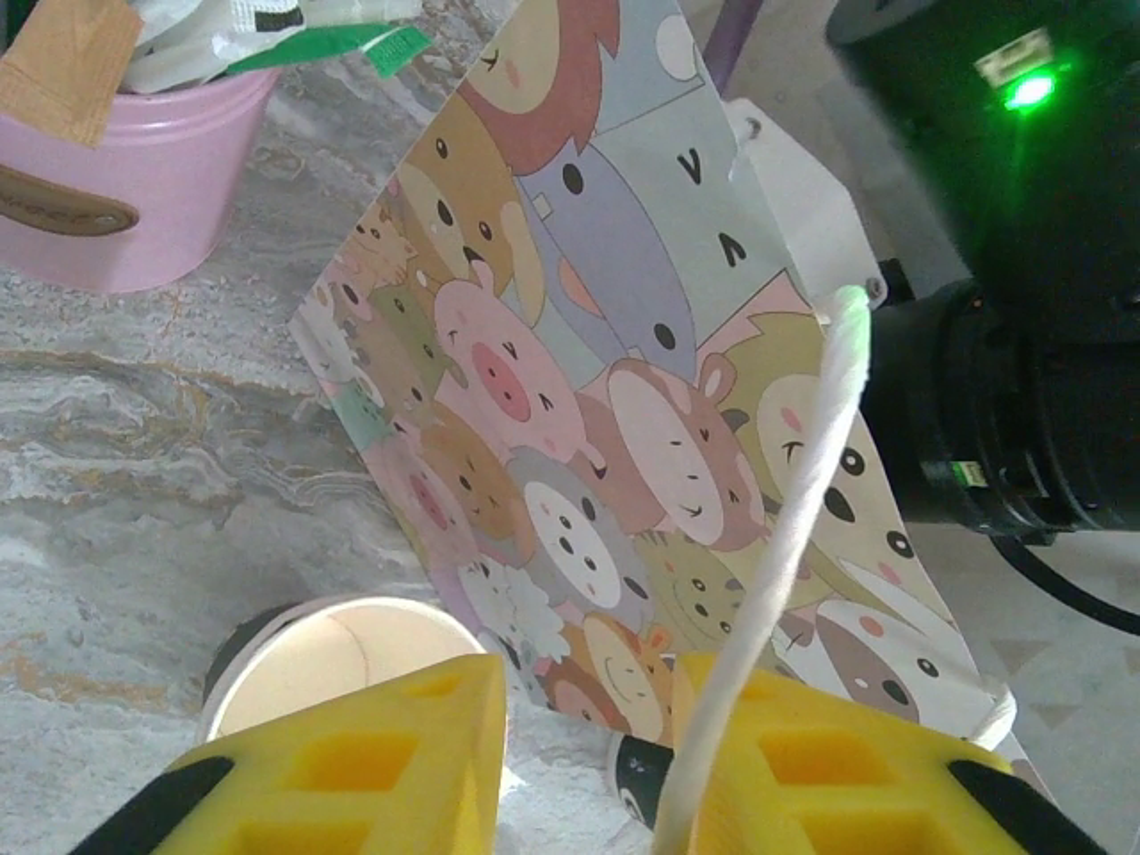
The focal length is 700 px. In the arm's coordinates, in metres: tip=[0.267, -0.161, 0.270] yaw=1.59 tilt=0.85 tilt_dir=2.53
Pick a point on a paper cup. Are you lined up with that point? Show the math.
Paper cup: pixel (294, 658)
Going straight down, the gripper lands at: (265, 610)
Gap right in the picture ≈ 0.011 m
Gap up in the picture ≈ -0.019 m
Picture right, in the arm's axes = (cos(yaw), sin(yaw)) = (cos(1.59), sin(1.59)) = (-0.019, 1.000)
Picture up, in the arm's axes = (-sin(yaw), cos(yaw)) = (-1.000, -0.019)
Move = gap right * picture right + gap up * picture up = 0.011 * (-0.019, 1.000) + (-0.019) * (-1.000, -0.019) = (0.019, 0.011) m
Goal = tip + move = (0.267, -0.161) + (0.019, 0.011) = (0.286, -0.150) m
Distance to move = sqrt(0.019^2 + 0.011^2) = 0.022 m
Lined up (within 0.02 m)? 0.022 >= 0.02, so no
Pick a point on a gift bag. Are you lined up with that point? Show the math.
Gift bag: pixel (560, 337)
Going straight down, the gripper lands at: (265, 610)
Gap right in the picture ≈ 0.034 m
Gap up in the picture ≈ 0.074 m
Picture right, in the arm's axes = (cos(yaw), sin(yaw)) = (cos(1.59), sin(1.59)) = (-0.019, 1.000)
Picture up, in the arm's axes = (-sin(yaw), cos(yaw)) = (-1.000, -0.019)
Move = gap right * picture right + gap up * picture up = 0.034 * (-0.019, 1.000) + 0.074 * (-1.000, -0.019) = (-0.075, 0.033) m
Goal = tip + move = (0.267, -0.161) + (-0.075, 0.033) = (0.192, -0.128) m
Distance to move = sqrt((-0.075)^2 + 0.033^2) = 0.082 m
Lined up (within 0.02 m)? 0.082 >= 0.02, so no
